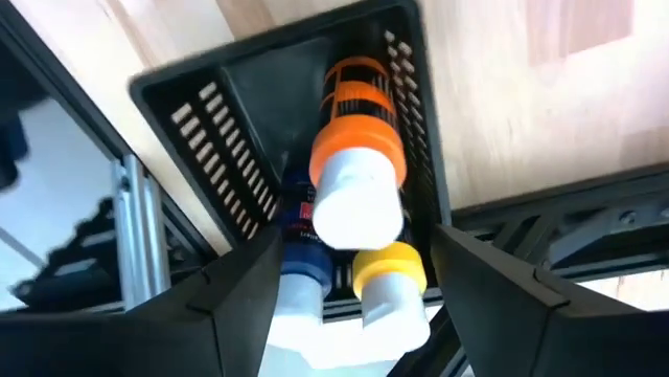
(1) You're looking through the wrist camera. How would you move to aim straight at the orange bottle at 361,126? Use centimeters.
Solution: left: 0.1cm / up: 3.4cm
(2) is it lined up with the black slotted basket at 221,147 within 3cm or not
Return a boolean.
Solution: false
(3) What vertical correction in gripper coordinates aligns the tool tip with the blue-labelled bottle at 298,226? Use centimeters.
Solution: down: 2.3cm
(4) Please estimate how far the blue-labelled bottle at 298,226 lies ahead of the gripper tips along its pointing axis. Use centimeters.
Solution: 5.6cm
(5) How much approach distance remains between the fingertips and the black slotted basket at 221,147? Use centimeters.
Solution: 7.3cm
